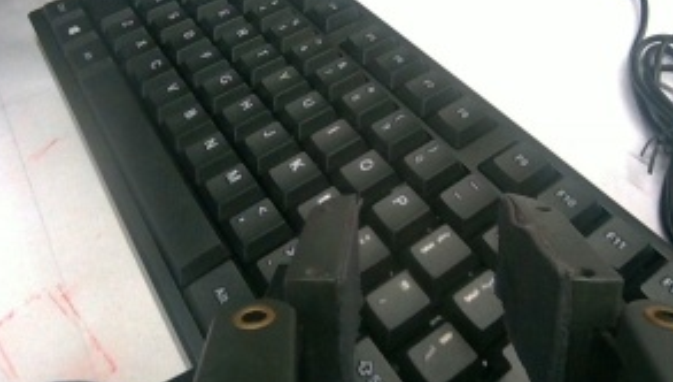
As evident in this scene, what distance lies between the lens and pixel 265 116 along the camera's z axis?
0.611 feet

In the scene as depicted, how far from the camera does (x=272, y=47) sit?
0.210 m

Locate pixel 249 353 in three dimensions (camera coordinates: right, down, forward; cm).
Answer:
(-1.1, 2.0, 6.4)

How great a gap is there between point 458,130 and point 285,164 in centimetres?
5.9

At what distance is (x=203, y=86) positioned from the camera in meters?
0.201

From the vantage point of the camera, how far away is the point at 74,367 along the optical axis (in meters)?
0.157

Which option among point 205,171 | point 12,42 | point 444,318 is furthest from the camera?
point 12,42

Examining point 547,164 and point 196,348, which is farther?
point 547,164

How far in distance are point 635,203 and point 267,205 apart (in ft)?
0.417

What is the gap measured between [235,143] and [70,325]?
79 millimetres

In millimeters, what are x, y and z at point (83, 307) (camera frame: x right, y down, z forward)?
(-82, 38, 170)

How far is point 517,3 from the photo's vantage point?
0.810 feet

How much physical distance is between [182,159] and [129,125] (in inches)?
1.19

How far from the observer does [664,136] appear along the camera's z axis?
0.564ft

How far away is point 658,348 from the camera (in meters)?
0.058

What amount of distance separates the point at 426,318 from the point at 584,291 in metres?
0.067

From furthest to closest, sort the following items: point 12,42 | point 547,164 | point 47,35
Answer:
point 12,42, point 47,35, point 547,164

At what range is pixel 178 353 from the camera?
0.508ft

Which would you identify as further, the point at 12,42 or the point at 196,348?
the point at 12,42

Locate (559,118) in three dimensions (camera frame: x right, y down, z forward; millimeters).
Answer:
(91, -30, 196)

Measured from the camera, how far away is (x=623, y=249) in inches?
5.15

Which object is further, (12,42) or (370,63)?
(12,42)

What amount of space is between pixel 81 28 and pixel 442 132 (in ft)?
0.572
